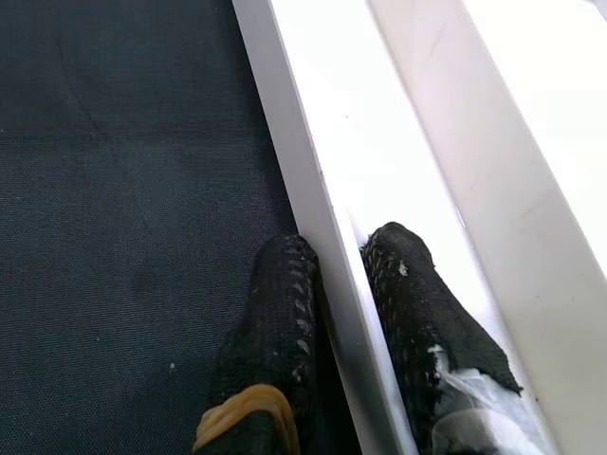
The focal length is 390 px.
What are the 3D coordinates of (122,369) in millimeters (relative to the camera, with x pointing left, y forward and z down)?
(47, 97, 37)

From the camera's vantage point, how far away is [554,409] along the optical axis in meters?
0.102

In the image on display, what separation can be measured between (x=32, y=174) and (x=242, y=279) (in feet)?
0.229

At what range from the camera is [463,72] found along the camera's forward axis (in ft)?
0.419

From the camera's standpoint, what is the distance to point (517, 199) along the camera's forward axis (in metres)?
0.109

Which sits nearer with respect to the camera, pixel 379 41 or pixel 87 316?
pixel 87 316

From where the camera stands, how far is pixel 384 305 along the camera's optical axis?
70mm

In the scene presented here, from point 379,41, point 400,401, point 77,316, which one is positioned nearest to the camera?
point 400,401

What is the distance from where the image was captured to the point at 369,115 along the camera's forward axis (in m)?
0.147

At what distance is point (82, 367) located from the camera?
3.74 inches

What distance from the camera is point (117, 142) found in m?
0.121

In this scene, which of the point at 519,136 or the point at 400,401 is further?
the point at 519,136

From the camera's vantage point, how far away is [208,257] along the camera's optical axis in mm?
112

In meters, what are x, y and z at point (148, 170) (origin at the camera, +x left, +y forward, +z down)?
(0.049, 0.119, -0.018)

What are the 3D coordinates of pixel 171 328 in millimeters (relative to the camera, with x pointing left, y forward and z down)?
(36, 102, 28)

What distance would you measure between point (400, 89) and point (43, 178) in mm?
132

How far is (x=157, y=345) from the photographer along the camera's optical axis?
100 millimetres

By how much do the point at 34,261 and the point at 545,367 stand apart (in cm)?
14.3

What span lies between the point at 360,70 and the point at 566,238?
0.329ft

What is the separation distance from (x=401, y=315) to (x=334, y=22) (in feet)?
0.448

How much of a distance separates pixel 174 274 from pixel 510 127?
0.106 meters

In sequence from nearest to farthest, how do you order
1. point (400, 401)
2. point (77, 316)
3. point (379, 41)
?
1. point (400, 401)
2. point (77, 316)
3. point (379, 41)

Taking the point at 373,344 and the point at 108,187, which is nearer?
the point at 373,344
